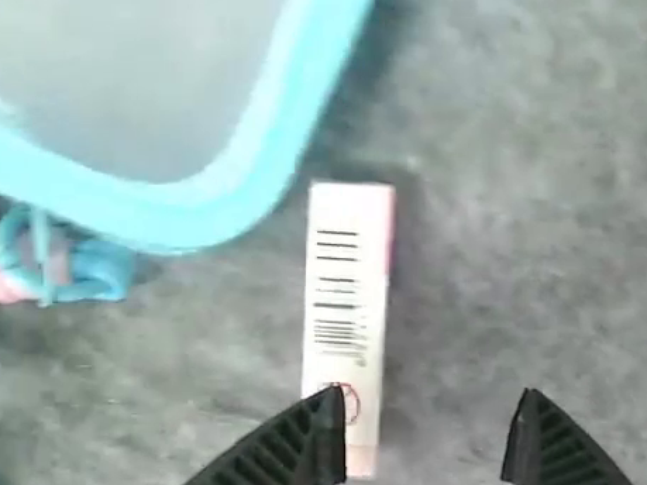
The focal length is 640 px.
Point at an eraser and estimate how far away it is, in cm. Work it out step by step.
Position in the image: (351, 301)
Edges: (303, 328), (384, 332)
Size in pixels = sqrt((384 - 303)**2 + (332 - 328)**2) = 81 px
Actual size ~ 1.7 cm
Distance from the camera = focal length * actual size / size in pixels = 640 * 1.7 / 81 = 13.4 cm
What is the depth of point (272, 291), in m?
0.145
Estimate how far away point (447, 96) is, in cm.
13.9
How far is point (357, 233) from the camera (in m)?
0.129
